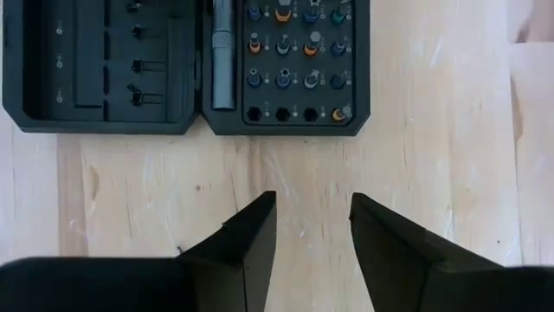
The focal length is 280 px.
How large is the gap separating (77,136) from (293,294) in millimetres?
152

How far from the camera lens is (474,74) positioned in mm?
172

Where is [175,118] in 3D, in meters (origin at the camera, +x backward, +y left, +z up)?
(-0.150, 0.056, 0.022)

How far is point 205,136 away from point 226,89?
0.102 feet

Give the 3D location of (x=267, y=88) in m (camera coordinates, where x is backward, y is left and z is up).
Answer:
(-0.149, 0.007, 0.037)

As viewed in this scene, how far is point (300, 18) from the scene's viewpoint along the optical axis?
149 millimetres

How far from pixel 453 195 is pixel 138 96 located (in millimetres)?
192

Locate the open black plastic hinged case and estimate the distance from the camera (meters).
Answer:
(187, 64), 0.148 meters

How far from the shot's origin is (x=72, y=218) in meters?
0.155

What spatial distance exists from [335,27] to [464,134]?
0.103 meters

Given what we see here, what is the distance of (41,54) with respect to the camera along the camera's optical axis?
0.144 m

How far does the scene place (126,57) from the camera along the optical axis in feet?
0.483

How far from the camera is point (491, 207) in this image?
17.3 centimetres

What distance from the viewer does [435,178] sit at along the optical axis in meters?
0.170

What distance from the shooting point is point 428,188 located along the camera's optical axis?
170 mm
